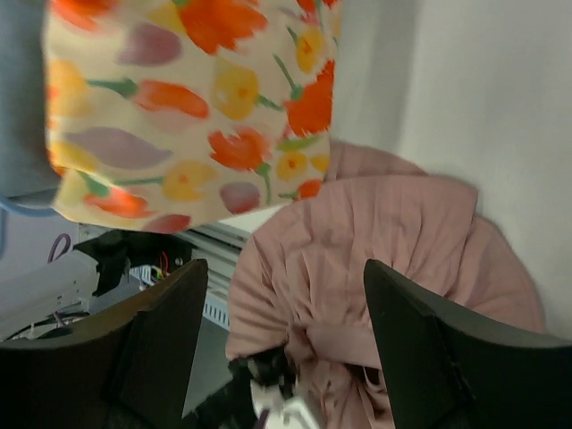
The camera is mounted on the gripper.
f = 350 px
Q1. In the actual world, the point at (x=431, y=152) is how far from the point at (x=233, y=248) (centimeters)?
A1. 32.7

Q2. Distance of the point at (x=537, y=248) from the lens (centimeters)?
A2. 32.9

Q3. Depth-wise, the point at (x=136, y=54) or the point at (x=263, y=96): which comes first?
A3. point at (x=136, y=54)

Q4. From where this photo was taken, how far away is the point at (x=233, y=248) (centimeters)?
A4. 56.1

